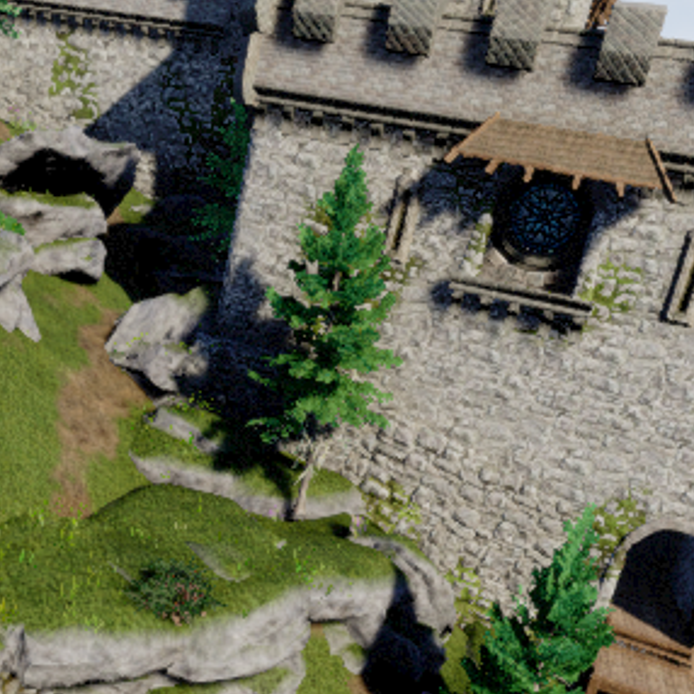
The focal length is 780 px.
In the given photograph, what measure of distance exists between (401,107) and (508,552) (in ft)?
46.2

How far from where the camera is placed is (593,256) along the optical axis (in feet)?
77.3

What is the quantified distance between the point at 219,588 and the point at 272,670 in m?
2.40

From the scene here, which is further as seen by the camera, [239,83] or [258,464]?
[239,83]

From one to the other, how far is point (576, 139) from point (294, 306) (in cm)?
923

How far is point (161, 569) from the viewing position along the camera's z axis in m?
17.1

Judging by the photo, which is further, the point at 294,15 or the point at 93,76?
the point at 93,76

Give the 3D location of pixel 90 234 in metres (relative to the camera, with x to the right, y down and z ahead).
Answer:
(-10.44, -4.45, 31.16)

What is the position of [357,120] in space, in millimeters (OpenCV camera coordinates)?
(225, -6985, 25237)

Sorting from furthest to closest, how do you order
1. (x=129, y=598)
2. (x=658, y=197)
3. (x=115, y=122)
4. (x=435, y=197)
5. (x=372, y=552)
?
(x=115, y=122) > (x=435, y=197) > (x=658, y=197) > (x=372, y=552) > (x=129, y=598)

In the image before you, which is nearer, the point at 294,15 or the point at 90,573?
the point at 90,573

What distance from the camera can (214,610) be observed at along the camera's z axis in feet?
55.9

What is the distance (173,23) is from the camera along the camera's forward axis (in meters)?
40.2

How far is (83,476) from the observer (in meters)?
21.3

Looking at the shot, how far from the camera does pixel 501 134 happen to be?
23505 mm

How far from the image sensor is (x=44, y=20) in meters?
42.6

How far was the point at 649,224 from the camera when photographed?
76.5 feet

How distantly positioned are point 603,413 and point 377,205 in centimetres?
945

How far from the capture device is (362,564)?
809 inches

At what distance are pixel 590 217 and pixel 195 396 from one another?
13667 mm

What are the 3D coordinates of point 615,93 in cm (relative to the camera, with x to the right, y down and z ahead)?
(730, -688, 2296)

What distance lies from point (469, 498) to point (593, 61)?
42.9 feet

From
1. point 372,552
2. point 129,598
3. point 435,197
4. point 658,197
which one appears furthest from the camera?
point 435,197
